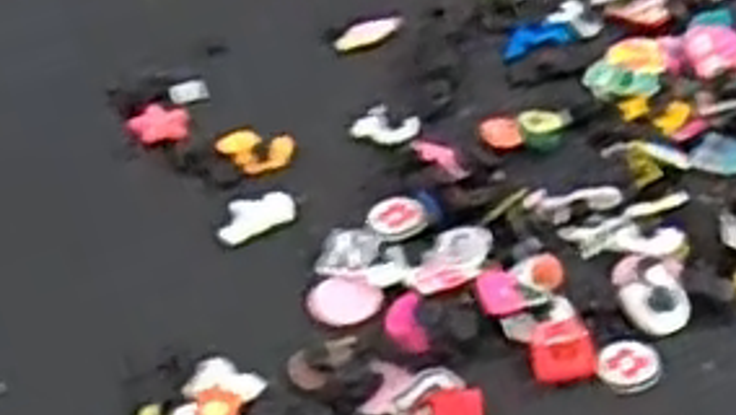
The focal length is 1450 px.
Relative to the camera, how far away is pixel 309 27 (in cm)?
73.6

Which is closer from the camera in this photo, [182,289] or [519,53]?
[182,289]

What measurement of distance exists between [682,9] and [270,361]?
29.2cm

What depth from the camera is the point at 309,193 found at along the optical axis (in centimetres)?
63.7

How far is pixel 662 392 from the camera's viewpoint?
0.533 m

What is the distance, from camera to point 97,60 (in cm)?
72.1

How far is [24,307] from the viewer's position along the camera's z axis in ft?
1.952

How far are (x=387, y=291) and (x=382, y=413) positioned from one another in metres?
0.065

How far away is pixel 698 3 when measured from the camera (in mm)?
715

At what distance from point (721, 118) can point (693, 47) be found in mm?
54

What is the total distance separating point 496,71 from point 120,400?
0.247 meters

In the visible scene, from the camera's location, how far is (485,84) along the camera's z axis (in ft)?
2.226

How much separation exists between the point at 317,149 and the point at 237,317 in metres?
0.109

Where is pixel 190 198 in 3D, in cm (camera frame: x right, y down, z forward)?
(-7.7, -0.4, 64.2)

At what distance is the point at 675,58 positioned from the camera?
0.675 metres

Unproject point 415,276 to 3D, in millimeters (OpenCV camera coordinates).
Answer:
(19, 27, 577)

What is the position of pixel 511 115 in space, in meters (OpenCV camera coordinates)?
(0.065, -0.041, 0.651)

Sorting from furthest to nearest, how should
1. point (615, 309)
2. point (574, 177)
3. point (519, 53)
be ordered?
point (519, 53)
point (574, 177)
point (615, 309)

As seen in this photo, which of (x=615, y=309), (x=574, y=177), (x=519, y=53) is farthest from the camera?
(x=519, y=53)

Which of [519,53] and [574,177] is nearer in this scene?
[574,177]

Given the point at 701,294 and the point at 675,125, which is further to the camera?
the point at 675,125

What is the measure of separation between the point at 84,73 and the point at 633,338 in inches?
12.25

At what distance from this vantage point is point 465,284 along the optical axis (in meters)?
0.567
